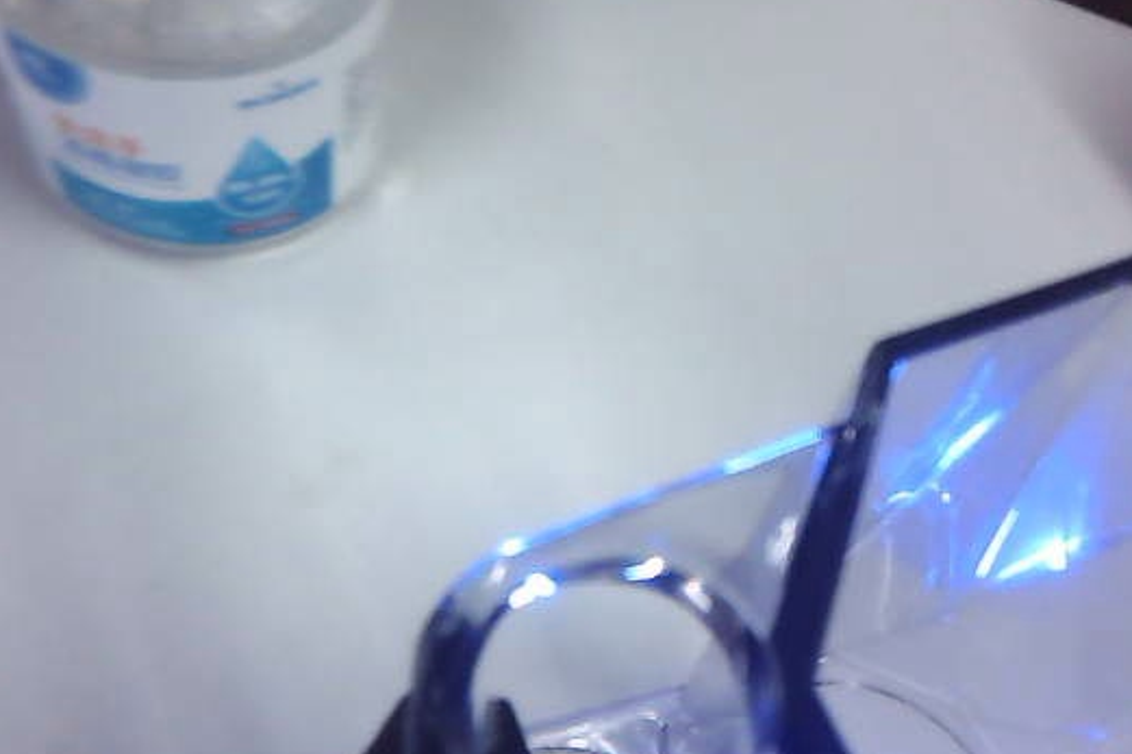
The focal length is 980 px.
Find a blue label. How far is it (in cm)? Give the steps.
Location: (51, 72)
Edges: (13, 56), (85, 92)
Size in the image = √((85 − 13)² + (92 − 56)²) = 80 px
Actual size ≈ 1.6 cm
Depth = focal length × actual size / size in the image = 980 × 1.6 / 80 = 19.6 cm
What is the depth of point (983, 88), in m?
0.32
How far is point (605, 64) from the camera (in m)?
0.30
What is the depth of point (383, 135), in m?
0.27
